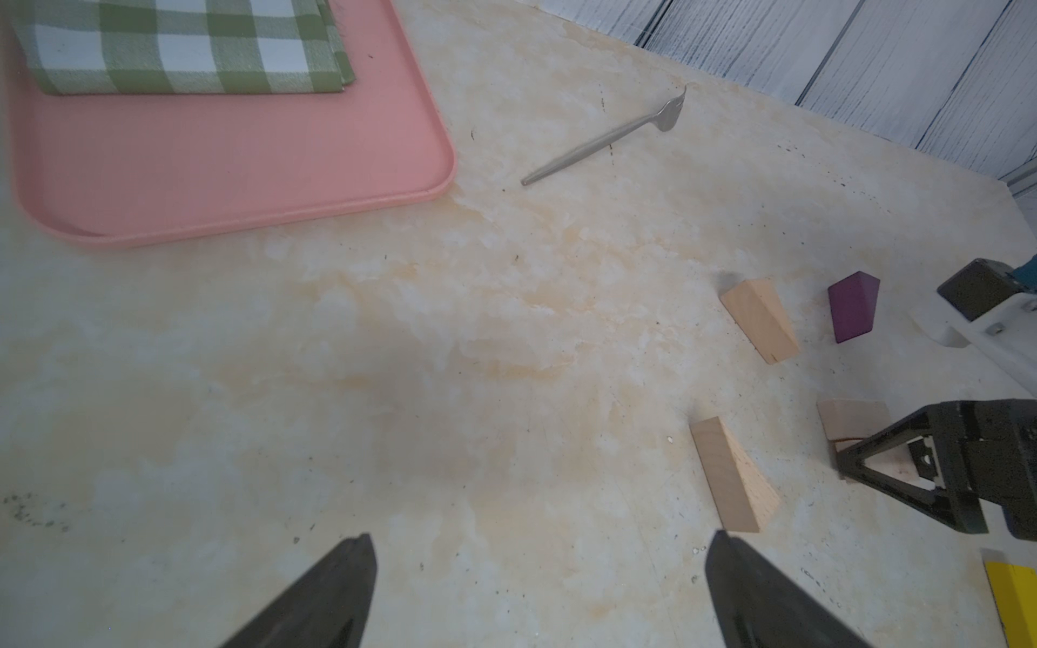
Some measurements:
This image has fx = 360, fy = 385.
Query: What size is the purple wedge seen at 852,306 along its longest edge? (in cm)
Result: 5.4 cm.
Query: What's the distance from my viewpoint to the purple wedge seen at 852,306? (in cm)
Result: Roughly 31.9 cm from the viewpoint.
